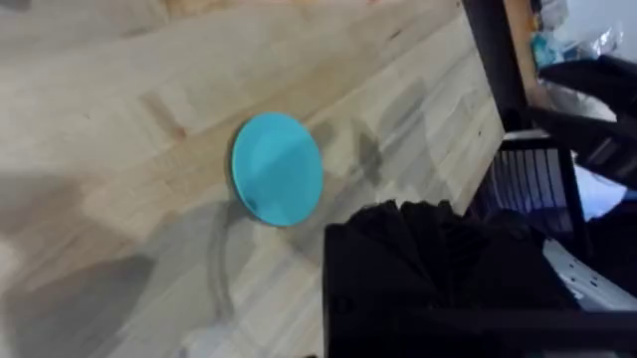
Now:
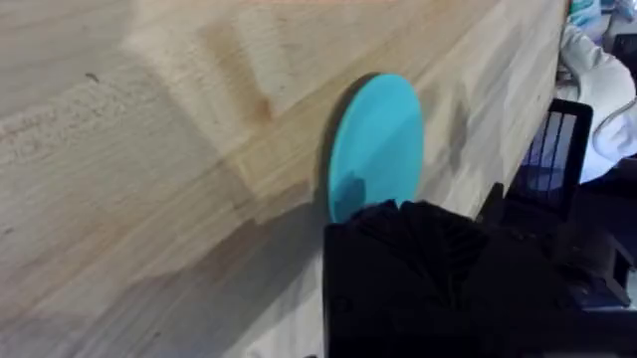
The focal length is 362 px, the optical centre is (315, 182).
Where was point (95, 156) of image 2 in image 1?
[89, 149]
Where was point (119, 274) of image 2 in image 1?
[101, 206]
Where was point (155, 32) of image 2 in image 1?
[116, 98]
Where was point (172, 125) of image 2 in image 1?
[126, 138]
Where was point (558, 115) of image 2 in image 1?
[541, 152]
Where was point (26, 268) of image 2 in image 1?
[58, 193]
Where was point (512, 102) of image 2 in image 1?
[437, 135]
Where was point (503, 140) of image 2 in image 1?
[438, 165]
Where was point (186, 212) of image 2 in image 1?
[137, 180]
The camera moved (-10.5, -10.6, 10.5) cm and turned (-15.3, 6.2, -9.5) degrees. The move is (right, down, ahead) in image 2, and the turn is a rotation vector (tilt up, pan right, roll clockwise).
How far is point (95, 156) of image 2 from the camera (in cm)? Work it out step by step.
Same point in image 1: (89, 149)
Lens distortion: small
With the camera's turn undone = (89, 149) rotated by (15.3, -6.2, 9.5) degrees = (27, -9)
Disparity in y = -9 − 156 = -165 px
Pixels from centre = -9 − 182 = -191 px
Depth = (focal length × move down − pixels from centre × move ahead) / disparity = (362 × (-10.6) − (-191) × 10.5) / (-165) = (-3837.2 − (-2005.5)) / (-165) = -1831.7 / (-165) = 11.1 cm
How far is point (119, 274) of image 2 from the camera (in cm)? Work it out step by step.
Same point in image 1: (101, 206)
Lens distortion: small
With the camera's turn undone = (101, 206) rotated by (15.3, -6.2, 9.5) degrees = (43, 63)
Disparity in y = 63 − 274 = -211 px
Pixels from centre = 63 − 182 = -119 px
Depth = (focal length × move down − pixels from centre × move ahead) / disparity = (362 × (-10.6) − (-119) × 10.5) / (-211) = (-3837.2 − (-1249.5)) / (-211) = -2587.7 / (-211) = 12.3 cm
